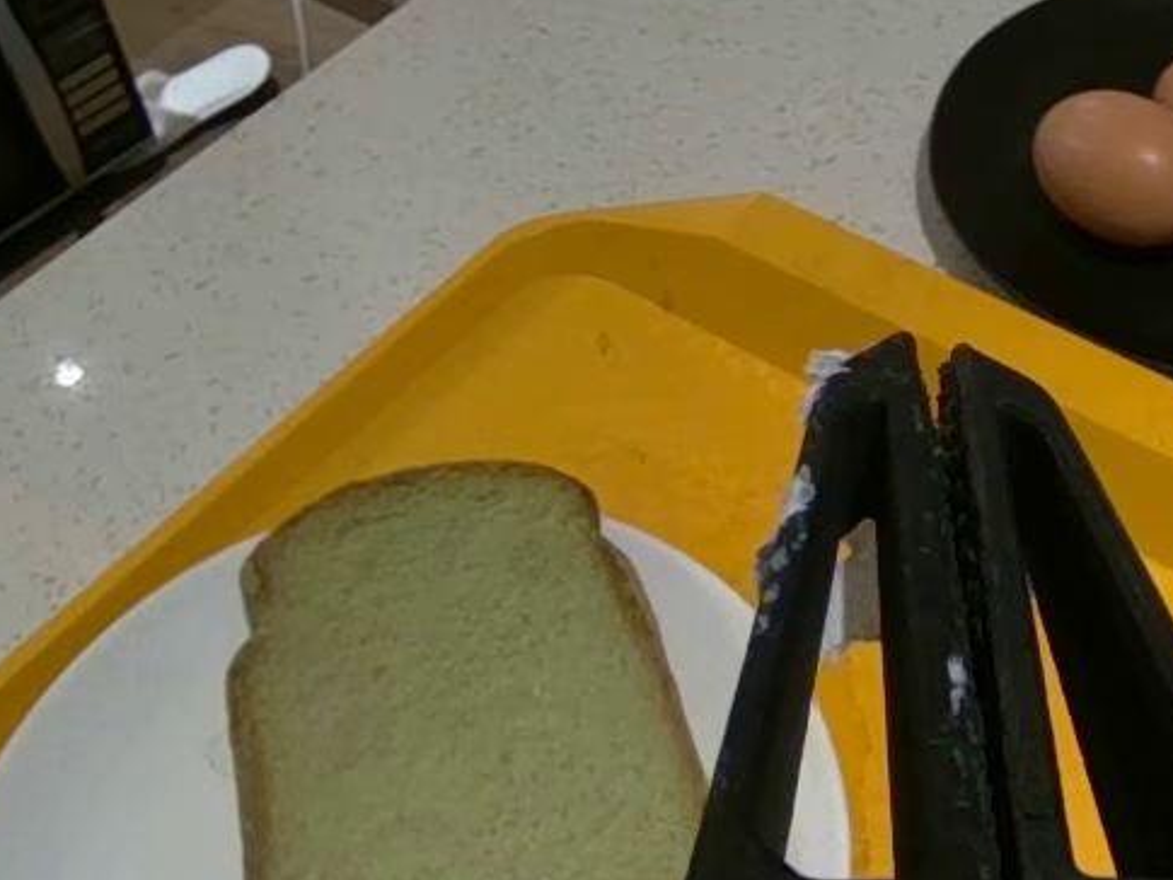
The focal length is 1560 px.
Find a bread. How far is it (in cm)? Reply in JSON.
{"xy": [465, 762], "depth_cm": 35.3}
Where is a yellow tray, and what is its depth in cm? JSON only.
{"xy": [596, 356], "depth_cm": 46.3}
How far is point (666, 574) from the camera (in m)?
0.390
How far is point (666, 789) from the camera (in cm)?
34.7
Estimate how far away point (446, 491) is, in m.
0.387
